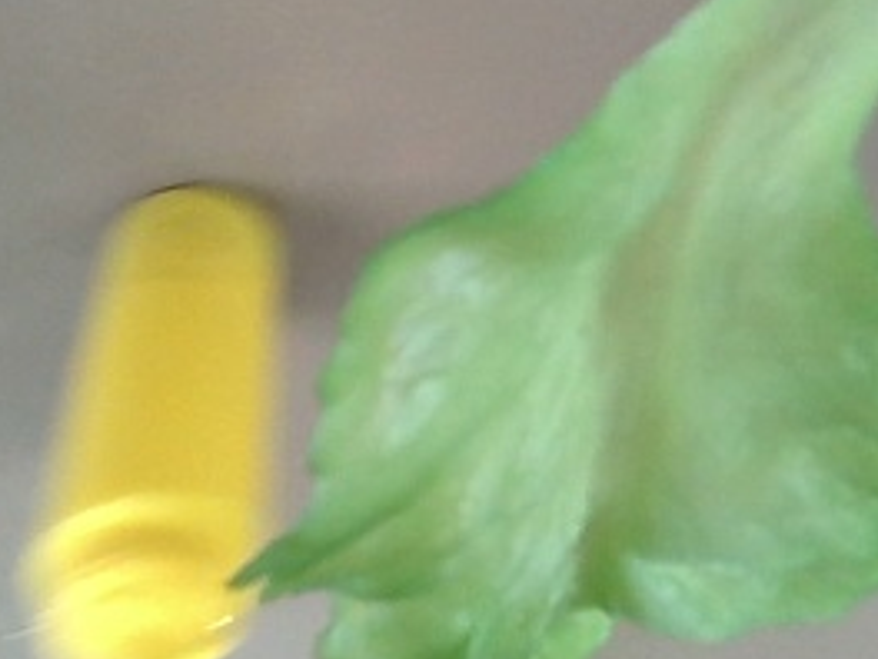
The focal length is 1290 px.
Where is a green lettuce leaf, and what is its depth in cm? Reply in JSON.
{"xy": [643, 391], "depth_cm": 14.2}
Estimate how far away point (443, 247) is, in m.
0.133
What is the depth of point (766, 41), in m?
0.130
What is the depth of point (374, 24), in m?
0.355
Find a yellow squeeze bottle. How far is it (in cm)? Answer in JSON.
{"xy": [154, 517], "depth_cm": 27.2}
